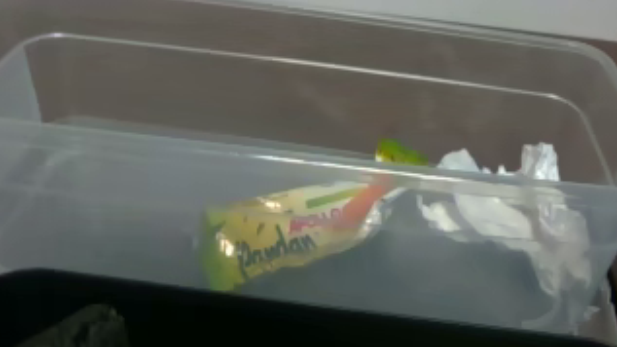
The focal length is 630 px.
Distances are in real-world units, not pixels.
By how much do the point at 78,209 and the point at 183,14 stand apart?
0.13m

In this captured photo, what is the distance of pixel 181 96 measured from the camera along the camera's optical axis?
14.79 inches

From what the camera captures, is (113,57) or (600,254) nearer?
(600,254)

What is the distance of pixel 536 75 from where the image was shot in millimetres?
329

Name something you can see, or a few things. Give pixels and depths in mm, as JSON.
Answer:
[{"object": "tissue", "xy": [505, 213], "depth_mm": 241}, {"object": "wrapper", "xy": [292, 229], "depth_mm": 260}]

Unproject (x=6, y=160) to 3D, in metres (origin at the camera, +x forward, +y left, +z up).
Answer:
(0.255, 0.111, 0.006)

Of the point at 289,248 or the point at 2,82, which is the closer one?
the point at 289,248

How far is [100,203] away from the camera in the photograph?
0.26 metres

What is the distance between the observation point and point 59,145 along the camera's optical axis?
24.7 centimetres

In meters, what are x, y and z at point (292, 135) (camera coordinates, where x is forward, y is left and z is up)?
(0.383, 0.008, 0.023)

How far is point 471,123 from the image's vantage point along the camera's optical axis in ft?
1.17

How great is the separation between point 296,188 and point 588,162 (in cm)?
15.6

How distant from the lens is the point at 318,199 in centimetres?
24.8

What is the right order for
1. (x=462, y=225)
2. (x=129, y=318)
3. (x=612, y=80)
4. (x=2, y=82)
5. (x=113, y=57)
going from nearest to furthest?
(x=462, y=225)
(x=129, y=318)
(x=612, y=80)
(x=2, y=82)
(x=113, y=57)

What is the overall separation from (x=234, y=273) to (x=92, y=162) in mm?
75

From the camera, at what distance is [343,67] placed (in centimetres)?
34.9

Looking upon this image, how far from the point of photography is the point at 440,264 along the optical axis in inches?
10.42

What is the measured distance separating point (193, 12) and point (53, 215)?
0.13 metres
